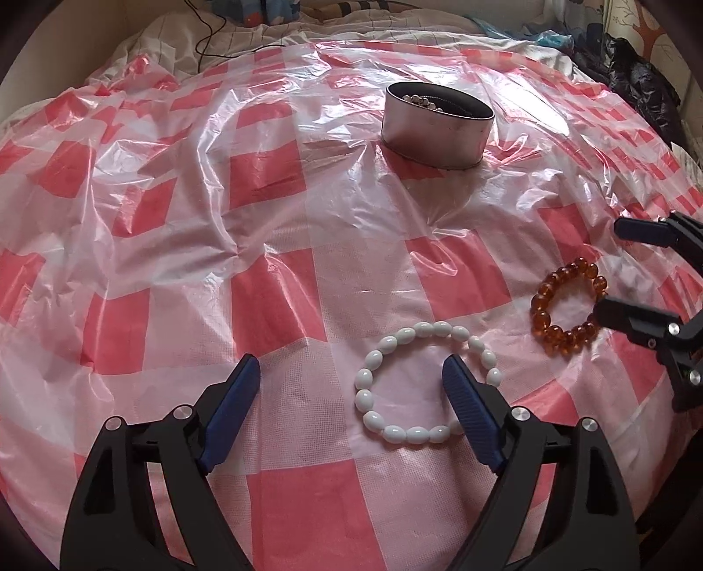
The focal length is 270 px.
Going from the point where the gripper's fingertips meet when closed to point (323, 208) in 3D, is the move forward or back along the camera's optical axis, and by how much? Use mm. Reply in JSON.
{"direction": "forward", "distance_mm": 37}

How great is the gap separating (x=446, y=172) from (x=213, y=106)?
263 mm

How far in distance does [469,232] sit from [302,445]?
15.6 centimetres

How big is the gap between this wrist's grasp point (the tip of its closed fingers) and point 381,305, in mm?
31

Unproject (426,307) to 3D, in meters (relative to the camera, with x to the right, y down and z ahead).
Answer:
(0.041, 0.011, 0.139)

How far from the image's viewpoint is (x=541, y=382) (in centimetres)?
10.8

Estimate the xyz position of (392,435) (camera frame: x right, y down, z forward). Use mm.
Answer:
(17, 60, 97)

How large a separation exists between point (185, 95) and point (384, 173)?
16.55 inches

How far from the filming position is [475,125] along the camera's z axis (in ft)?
0.536

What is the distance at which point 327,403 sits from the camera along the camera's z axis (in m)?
0.103

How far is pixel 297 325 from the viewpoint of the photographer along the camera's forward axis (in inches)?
4.95

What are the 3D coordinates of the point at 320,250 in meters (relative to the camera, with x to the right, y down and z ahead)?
(-0.016, -0.020, 0.155)

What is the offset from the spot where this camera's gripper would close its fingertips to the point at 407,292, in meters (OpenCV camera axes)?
(0.031, -0.031, 0.012)

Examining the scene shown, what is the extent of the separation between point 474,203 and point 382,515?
0.637 ft

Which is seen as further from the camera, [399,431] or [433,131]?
[433,131]

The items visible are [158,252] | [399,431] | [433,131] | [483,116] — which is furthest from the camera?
[483,116]

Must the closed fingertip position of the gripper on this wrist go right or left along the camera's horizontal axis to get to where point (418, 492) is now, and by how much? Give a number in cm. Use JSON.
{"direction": "right", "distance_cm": 2.7}

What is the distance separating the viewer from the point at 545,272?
0.479 feet

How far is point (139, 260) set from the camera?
0.148m

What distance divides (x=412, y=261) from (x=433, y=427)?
0.091 m

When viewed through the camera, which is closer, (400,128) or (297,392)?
(297,392)

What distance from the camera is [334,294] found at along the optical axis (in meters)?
0.139

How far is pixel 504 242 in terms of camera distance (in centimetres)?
16.0

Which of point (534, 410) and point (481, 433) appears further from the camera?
point (534, 410)

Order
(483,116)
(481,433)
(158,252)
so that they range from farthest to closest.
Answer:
(483,116) → (158,252) → (481,433)

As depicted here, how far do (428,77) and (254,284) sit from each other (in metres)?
0.410

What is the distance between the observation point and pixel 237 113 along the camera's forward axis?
228 millimetres
